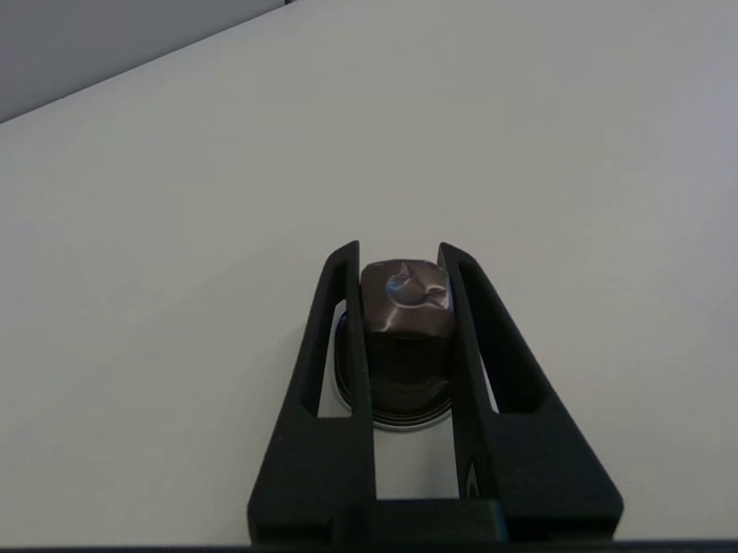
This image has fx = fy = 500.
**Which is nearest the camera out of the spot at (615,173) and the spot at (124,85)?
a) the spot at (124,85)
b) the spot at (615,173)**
b

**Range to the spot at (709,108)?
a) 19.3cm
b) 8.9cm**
a

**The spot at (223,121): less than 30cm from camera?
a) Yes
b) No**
a

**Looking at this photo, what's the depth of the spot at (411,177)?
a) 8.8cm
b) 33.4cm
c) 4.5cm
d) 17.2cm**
d

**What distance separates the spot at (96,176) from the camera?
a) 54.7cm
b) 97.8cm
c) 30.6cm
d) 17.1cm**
d

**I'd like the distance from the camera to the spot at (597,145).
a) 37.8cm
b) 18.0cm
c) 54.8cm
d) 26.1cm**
b

